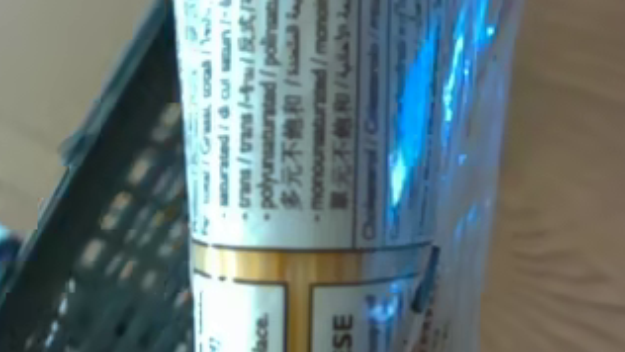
- Now find how far the packet at (331, 147) is from the point at (139, 163).
- Roughly 378 mm.
- Find the distance between the point at (20, 16) and the camera.
- Roughly 917 mm.
- Is the point at (36, 82) nearer to the camera than the point at (335, 226), or the other way round?
- The point at (335, 226).
- Compare the depth of the packet at (331, 147) and the point at (139, 163); which is closer to the camera?
- The packet at (331, 147).
- how far away is the point at (212, 234) from the camera in this shot
- Roughly 62 mm.
- Tell me how far into the scene the point at (570, 56) sits, measured from the camera.
- Roughly 501 mm.
- Please tell me the depth of the point at (218, 141) as seen from the camera.
- Roughly 61 mm.
